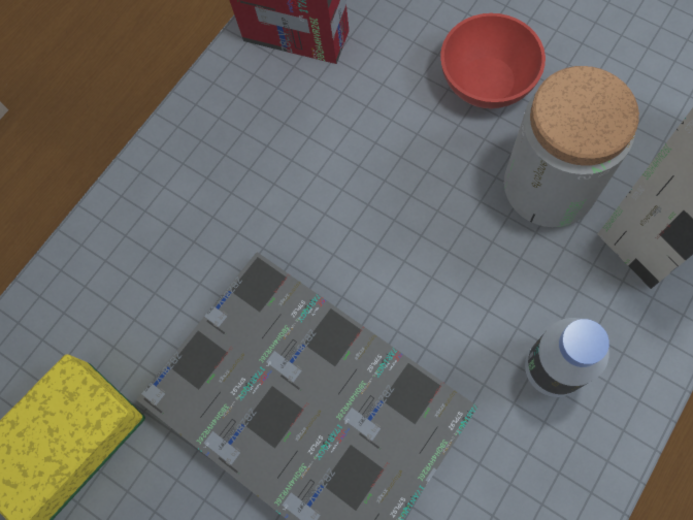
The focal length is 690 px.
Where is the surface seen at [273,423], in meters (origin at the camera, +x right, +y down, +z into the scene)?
(-0.055, 0.124, 0.530)

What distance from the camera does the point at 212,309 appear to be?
0.56 m

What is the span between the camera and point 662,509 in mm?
1193

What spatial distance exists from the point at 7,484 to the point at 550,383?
0.40 m

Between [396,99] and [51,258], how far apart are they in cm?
33.2

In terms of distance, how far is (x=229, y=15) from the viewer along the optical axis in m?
1.59

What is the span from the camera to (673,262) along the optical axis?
0.50 metres

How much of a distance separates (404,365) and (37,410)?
274 millimetres

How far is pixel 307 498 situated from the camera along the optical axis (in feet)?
1.68

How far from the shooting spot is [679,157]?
1.381ft

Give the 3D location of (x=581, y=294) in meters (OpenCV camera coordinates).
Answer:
(0.192, 0.028, 0.560)

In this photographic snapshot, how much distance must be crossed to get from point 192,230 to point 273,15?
0.654 ft

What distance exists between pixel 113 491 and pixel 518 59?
496 mm

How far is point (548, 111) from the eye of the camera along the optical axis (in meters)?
0.47

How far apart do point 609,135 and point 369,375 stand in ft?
0.81

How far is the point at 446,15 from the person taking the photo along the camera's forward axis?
65.6 centimetres

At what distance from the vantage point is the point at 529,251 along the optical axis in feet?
1.89

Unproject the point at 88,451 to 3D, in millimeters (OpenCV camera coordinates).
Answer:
(-186, 138, 510)
